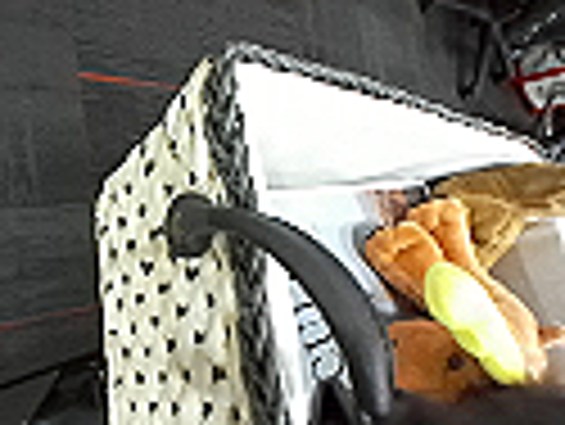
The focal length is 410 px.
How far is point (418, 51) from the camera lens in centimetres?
161.1

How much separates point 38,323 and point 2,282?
0.297 feet

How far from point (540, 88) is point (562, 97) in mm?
117

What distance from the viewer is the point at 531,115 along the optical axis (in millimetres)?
2319

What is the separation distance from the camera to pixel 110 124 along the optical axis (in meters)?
0.805

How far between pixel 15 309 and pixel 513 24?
162.8cm

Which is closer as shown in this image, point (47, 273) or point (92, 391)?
point (92, 391)

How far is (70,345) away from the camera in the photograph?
2.319 feet

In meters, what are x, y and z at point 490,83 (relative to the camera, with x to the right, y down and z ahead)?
(1.023, -0.635, 2.024)

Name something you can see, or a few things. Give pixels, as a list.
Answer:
- basket [164,327]

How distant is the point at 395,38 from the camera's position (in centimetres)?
151.2

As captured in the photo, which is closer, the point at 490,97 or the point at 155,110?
the point at 155,110

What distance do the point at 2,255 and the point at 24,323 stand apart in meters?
0.120

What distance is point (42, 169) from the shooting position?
0.714 m

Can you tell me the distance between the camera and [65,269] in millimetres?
718

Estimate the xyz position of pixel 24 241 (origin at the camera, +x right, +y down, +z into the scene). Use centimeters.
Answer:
(-44.1, 5.0, 68.1)

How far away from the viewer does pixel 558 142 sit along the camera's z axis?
169.9cm

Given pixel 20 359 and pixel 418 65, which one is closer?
pixel 20 359
